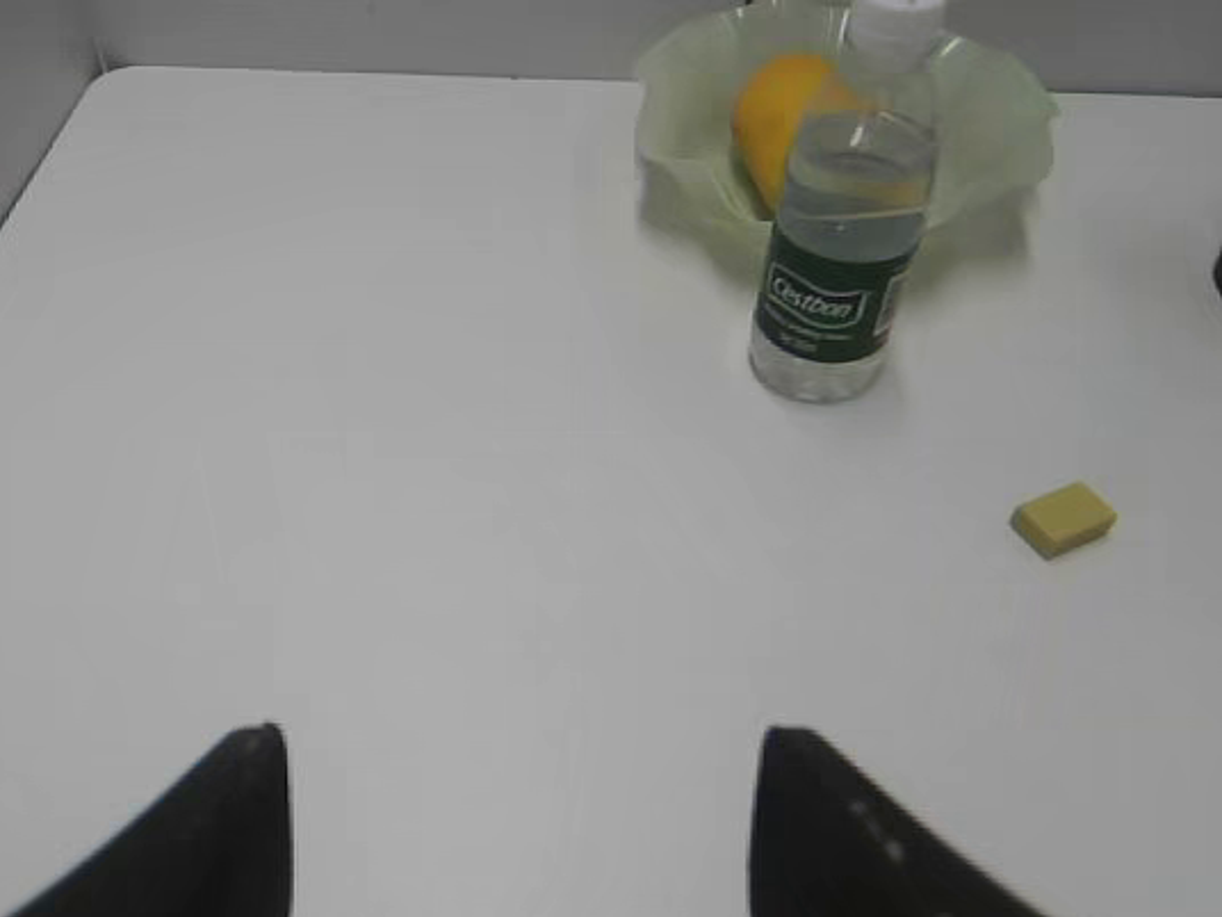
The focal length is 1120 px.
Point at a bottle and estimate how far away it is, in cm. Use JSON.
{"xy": [865, 149], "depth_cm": 41.7}
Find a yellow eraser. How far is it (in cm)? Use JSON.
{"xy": [1072, 514], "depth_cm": 43.7}
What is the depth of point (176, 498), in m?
0.46
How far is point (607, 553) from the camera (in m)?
0.44
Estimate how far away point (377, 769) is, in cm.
38.0
